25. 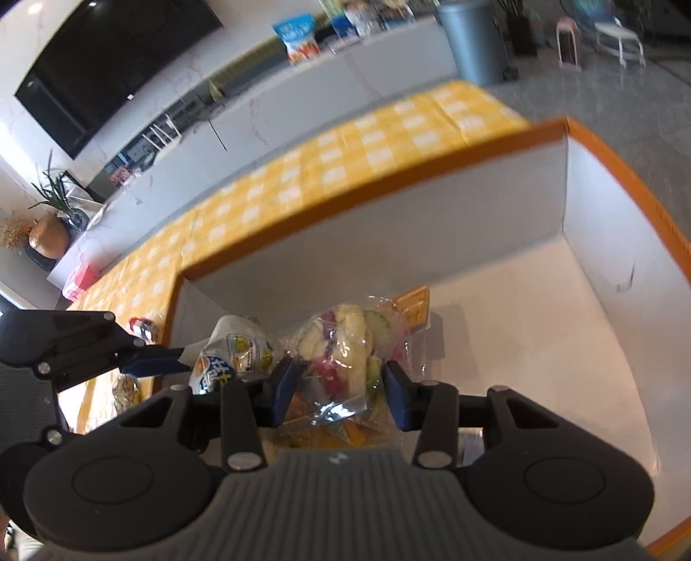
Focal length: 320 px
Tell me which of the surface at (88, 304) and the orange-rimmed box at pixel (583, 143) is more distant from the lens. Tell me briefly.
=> The surface at (88, 304) is deeper.
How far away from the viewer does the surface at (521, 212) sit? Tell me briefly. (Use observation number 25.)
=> The depth is 20.2 centimetres.
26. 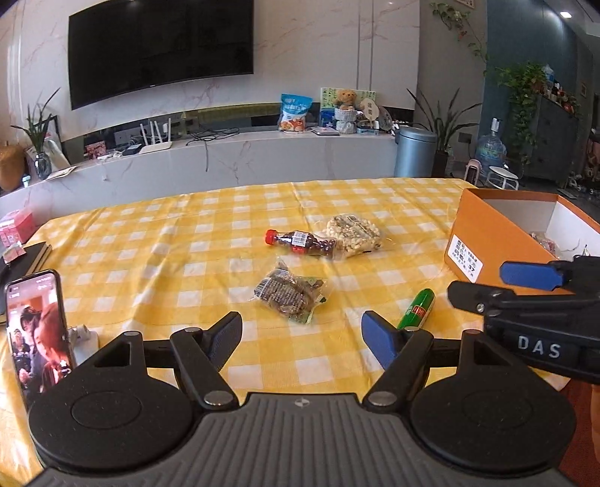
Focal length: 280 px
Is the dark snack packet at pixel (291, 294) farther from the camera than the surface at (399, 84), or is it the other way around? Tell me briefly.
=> The surface at (399, 84) is further.
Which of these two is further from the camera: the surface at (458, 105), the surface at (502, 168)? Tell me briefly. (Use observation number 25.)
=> The surface at (458, 105), I'd say.
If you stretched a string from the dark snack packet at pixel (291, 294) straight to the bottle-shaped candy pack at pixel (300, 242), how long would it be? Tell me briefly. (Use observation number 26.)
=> The distance is about 9.6 centimetres.
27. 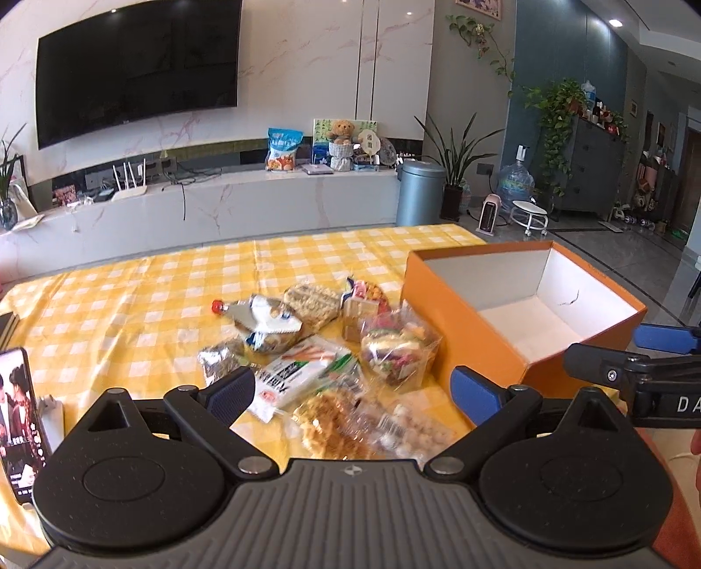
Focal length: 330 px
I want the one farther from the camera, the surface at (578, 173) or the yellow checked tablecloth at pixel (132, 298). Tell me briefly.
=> It's the surface at (578, 173).
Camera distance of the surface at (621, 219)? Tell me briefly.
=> Estimated at 277.6 centimetres.
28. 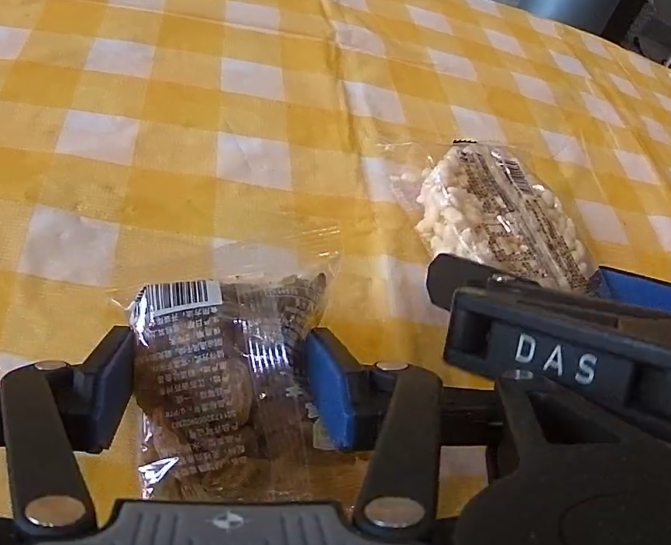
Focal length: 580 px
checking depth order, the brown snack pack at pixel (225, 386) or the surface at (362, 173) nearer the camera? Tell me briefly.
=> It's the brown snack pack at pixel (225, 386).
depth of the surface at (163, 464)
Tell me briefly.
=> Somewhere near 12.5 centimetres.
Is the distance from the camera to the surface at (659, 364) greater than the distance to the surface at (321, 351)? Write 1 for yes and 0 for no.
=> 0
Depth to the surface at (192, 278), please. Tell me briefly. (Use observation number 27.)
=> Close to 51.5 centimetres.
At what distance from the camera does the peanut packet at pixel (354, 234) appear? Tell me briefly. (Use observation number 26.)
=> Approximately 38.2 centimetres.
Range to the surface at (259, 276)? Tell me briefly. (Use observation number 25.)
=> That's 22.8 centimetres.
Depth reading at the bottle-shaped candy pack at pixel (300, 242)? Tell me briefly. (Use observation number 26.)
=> Maybe 36.4 centimetres.
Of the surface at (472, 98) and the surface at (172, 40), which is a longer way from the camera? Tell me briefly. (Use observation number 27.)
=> The surface at (472, 98) lies farther out.
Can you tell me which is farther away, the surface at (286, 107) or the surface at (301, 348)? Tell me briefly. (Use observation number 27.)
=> The more distant is the surface at (286, 107).
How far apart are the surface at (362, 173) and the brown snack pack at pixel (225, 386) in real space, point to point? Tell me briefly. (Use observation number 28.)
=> About 13.4 centimetres, straight-line.
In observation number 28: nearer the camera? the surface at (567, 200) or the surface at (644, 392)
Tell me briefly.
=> The closer one is the surface at (644, 392).
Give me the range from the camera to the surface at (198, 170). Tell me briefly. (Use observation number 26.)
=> Approximately 144.9 centimetres.
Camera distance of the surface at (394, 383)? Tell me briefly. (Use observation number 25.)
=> Close to 11.1 centimetres.
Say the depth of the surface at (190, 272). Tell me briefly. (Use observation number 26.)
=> That's 34.5 centimetres.
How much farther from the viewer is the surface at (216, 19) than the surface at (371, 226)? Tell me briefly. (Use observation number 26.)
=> Around 69.7 centimetres, I think.
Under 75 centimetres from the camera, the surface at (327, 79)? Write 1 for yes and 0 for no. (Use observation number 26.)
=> 0
